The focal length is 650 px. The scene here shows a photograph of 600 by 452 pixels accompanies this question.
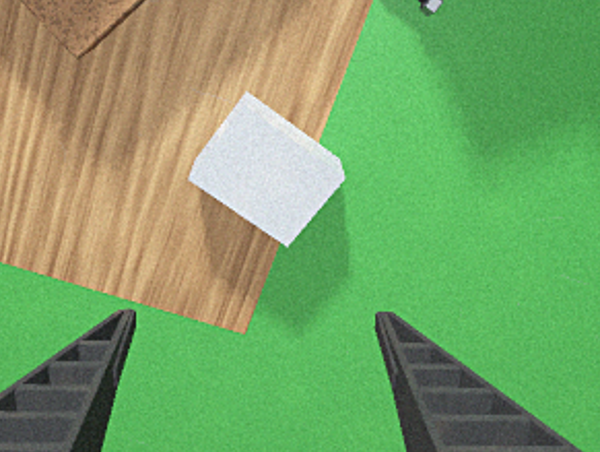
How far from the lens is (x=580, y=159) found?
0.307 meters

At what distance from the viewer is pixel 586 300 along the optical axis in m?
0.339

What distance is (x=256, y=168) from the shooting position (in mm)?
274

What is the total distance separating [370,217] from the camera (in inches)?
12.39

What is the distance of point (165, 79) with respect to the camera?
281mm

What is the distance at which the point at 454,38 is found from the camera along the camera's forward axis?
280mm
